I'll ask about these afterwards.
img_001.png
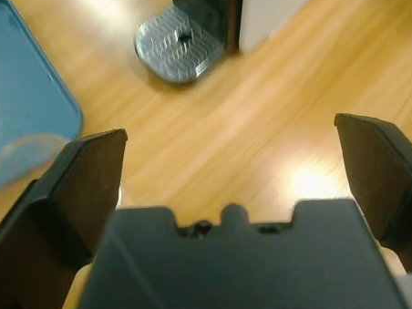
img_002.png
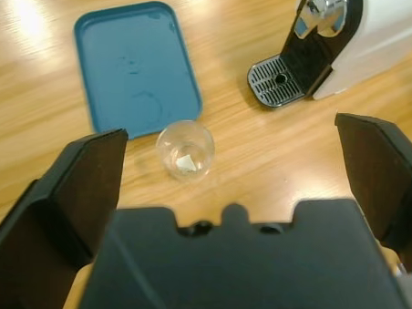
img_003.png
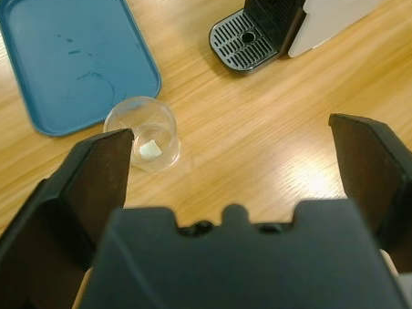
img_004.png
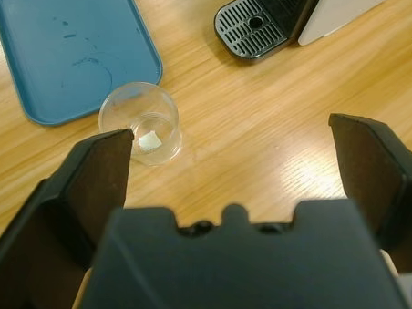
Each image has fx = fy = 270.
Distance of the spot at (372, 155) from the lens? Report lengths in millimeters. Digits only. 87
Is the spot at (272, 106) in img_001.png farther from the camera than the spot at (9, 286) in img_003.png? Yes
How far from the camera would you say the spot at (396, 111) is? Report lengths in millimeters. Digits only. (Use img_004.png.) 353
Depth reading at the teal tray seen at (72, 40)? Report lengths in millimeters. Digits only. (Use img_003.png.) 392
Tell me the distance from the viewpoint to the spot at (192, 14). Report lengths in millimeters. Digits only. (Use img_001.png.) 295
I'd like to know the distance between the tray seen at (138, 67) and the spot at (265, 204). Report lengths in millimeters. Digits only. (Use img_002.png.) 306
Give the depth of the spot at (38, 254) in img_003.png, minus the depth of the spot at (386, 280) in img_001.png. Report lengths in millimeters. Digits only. 33
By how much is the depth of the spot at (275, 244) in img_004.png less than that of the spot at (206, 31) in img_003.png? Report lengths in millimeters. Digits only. 352
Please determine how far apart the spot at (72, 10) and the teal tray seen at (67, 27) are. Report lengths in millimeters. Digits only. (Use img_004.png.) 27
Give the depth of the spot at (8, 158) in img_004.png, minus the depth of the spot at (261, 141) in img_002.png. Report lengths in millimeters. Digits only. -99
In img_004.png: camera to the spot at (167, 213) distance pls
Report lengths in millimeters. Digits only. 58
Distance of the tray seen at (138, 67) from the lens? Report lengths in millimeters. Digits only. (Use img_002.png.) 460
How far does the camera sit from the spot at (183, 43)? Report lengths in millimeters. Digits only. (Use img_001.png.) 296
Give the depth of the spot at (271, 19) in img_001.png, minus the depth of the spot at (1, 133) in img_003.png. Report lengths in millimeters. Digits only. -67
